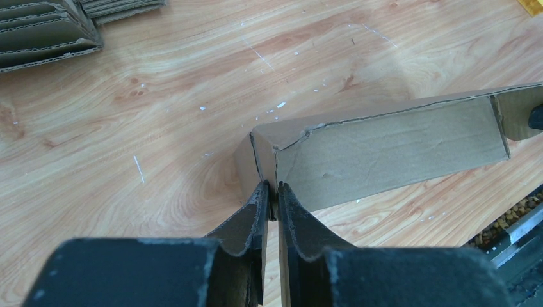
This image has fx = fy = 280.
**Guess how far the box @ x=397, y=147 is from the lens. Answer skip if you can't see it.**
174 mm

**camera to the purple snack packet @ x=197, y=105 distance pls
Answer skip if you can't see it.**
skip

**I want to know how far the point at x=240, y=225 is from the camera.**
89 mm

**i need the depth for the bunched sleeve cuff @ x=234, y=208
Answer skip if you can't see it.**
skip

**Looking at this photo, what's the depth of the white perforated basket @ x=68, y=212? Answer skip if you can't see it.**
skip

